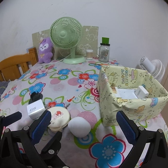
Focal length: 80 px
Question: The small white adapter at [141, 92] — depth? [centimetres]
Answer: approximately 22.6 cm

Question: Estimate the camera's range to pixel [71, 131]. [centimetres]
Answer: approximately 15.6 cm

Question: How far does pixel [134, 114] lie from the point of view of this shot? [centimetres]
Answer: approximately 13.7 cm

